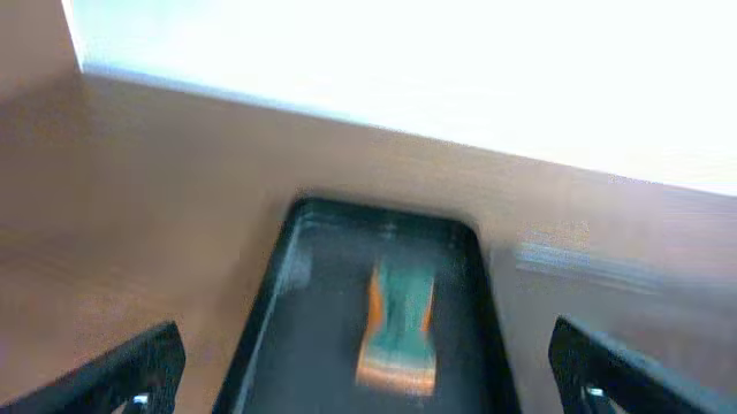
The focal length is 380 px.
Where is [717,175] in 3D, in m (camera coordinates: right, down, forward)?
(0.589, -0.055, 0.626)

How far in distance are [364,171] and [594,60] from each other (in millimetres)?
380

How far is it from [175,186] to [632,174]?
0.69 metres

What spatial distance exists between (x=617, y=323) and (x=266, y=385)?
32.4 cm

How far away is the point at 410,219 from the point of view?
39.8 centimetres

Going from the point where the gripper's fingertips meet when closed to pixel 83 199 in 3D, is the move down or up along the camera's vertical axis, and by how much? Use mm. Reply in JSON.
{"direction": "up", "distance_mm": 42}

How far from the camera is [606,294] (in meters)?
0.38

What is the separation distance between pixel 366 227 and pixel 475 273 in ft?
0.39

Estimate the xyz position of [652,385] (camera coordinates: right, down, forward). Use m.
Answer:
(0.048, 0.030, 0.063)

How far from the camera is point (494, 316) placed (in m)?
0.31

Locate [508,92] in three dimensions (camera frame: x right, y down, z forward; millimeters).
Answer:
(218, -182, 587)

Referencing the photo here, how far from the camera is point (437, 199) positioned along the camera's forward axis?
1.559 feet

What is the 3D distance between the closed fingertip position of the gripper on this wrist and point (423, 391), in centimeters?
20.4

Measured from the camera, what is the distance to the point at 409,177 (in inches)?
19.88

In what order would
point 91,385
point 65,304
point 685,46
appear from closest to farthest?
1. point 91,385
2. point 65,304
3. point 685,46

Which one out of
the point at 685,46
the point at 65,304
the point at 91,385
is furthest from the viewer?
the point at 685,46

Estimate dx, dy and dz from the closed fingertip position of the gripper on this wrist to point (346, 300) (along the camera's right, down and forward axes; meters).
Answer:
(-0.020, 0.046, 0.226)

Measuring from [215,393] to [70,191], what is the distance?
0.28 m

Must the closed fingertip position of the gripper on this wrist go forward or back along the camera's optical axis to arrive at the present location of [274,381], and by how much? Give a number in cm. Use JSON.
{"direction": "forward", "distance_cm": 16.3}

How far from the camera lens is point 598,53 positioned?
0.54 meters

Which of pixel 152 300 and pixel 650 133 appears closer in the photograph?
pixel 152 300

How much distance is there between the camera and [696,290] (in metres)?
0.41

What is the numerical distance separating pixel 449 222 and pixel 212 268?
237 millimetres

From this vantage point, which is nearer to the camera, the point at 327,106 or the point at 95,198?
the point at 95,198

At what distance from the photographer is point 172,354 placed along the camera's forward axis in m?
0.09

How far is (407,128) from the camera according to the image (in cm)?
62.3

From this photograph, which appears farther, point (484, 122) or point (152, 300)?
point (484, 122)
